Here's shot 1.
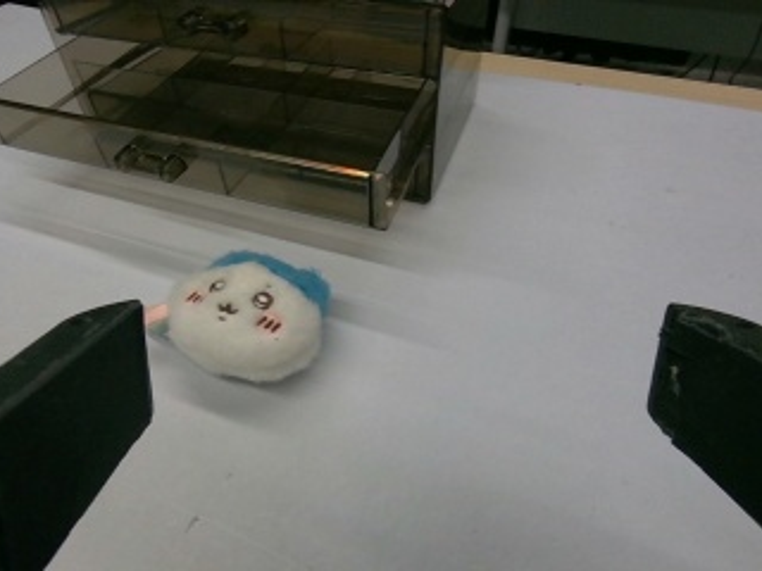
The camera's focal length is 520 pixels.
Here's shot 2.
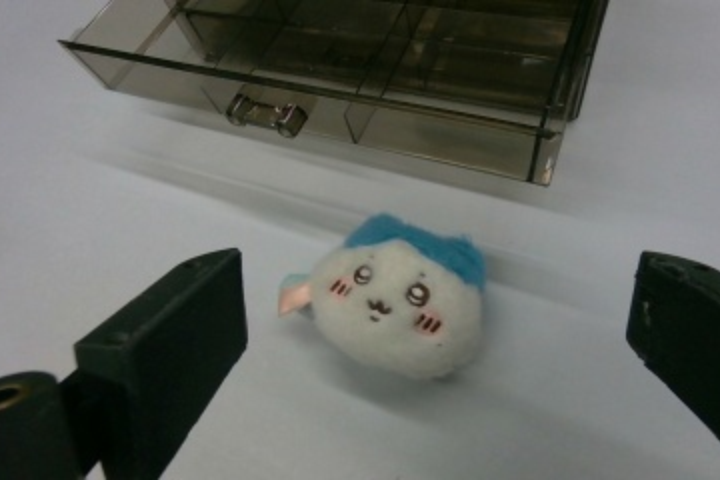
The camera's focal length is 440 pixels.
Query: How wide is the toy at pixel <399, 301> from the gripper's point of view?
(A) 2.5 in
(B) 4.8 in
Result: A
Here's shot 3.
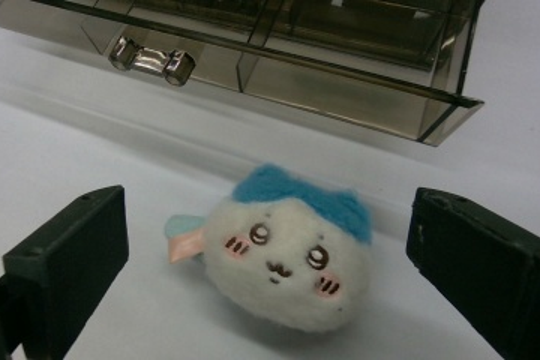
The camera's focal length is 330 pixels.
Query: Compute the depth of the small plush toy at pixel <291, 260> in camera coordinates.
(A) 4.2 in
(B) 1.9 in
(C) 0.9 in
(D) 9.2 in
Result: A
